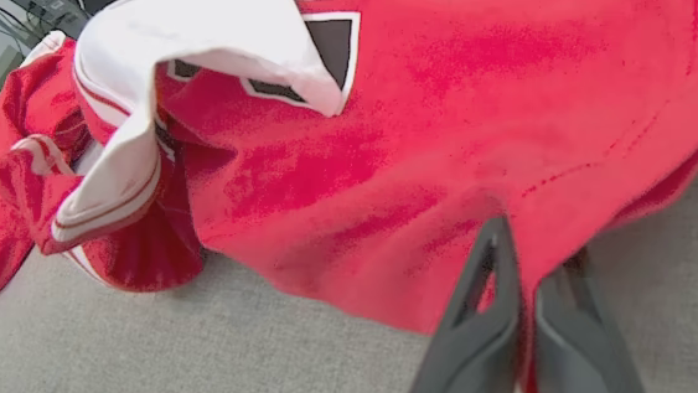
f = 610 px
Can you measure the point at 389,382 to the point at 106,103?
A) 245 mm B) 408 mm C) 147 mm
Answer:
C
I want to know how far the point at 251,0 is from the point at 697,272.
A) 179 mm B) 47 mm C) 92 mm D) 351 mm
Answer:
A
Find the distance between the point at 389,382 and the camera.
A) 108 mm B) 195 mm
Answer:
B
Of the point at 251,0 and the point at 125,308, which has the smaller depth?
A) the point at 125,308 B) the point at 251,0
Answer:
B
Would you say the point at 222,149 lies more than 340 mm from where the camera is?
A) Yes B) No
Answer:
B
Estimate the distance between the camera and the point at 106,103.
A) 451 mm B) 254 mm
Answer:
B
